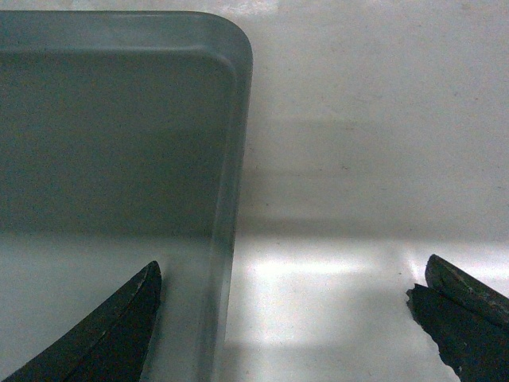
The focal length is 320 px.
1. Tell me the along-axis distance from the gripper's tips to the tray at (124, 105).
[A] 67 millimetres
[B] 143 millimetres
[A]
2. How far sideways must you move the gripper to be aligned with the tray at (124, 105)?
[A] right 71 millimetres
[B] left 71 millimetres
[B]
